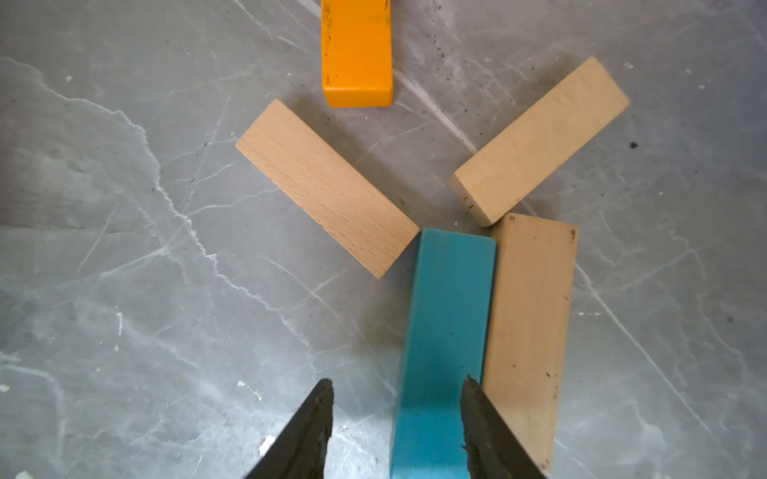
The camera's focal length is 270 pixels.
Q: the yellow block at (358, 80) less than 5 centimetres from the end effector fingertips
(yes/no)
A: No.
